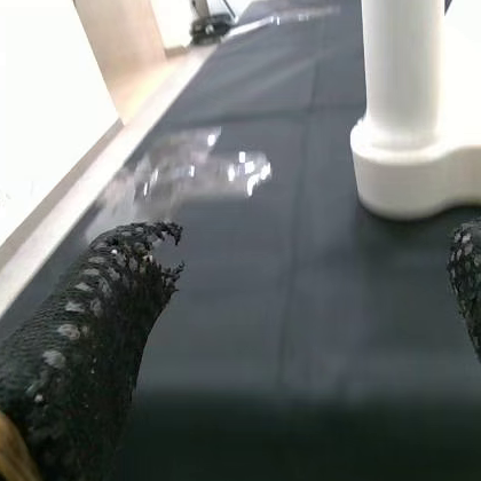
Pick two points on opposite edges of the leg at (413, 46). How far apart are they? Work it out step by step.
Actual size: about 4.0 cm
Edge pixels: (364, 46), (440, 46)
Size in pixels = 440 - 364 = 76 px
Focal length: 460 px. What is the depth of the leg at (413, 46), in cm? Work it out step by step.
Distance = focal length * actual size / size in pixels = 460 * 4.0 / 76 = 24.2 cm
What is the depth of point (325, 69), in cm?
54.9
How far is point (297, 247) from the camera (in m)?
0.30
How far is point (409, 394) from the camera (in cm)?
20.5
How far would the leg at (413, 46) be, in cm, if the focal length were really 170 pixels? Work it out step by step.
Distance = focal length * actual size / size in pixels = 170 * 4.0 / 76 = 8.9 cm
